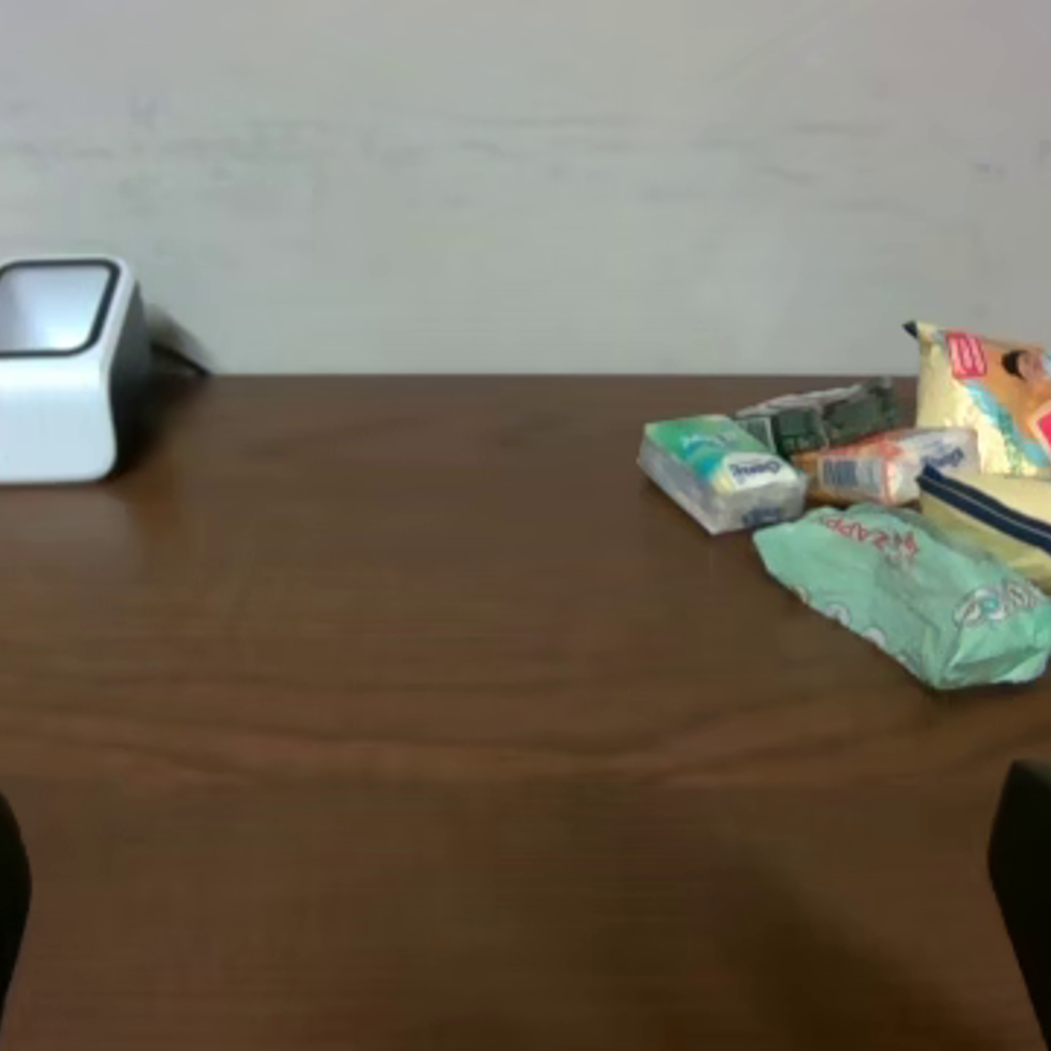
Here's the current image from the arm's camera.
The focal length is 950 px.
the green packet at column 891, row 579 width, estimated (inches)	2.0
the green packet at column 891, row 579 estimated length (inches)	4.1
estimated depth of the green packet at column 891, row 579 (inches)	14.4
